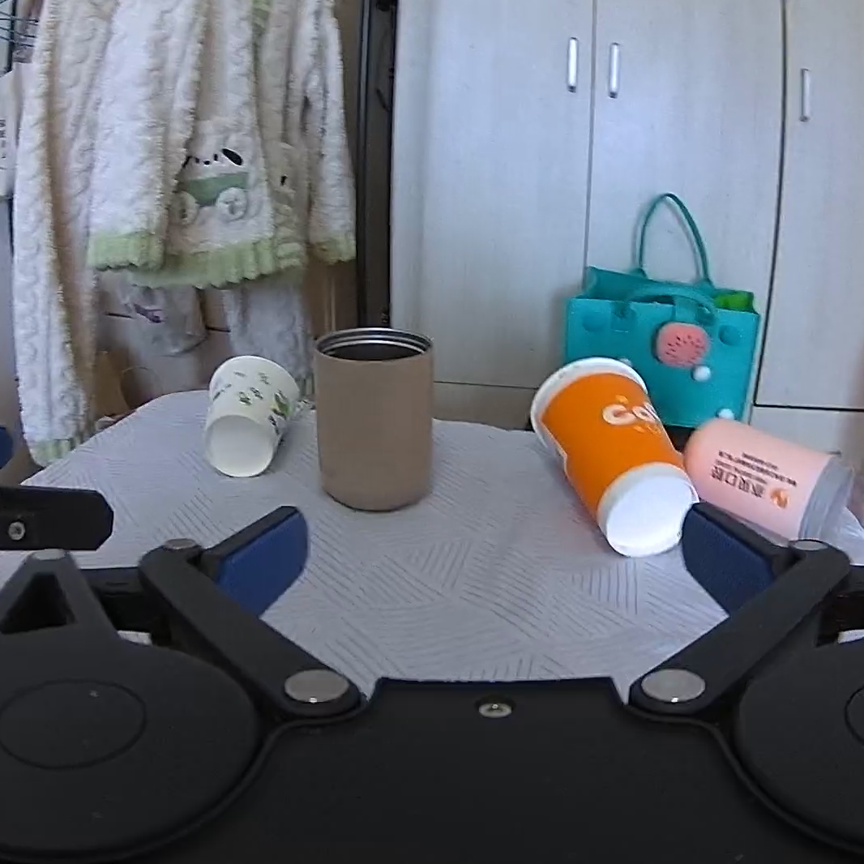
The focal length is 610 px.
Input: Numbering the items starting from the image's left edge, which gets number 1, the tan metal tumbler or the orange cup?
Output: the tan metal tumbler
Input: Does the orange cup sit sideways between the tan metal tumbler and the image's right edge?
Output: yes
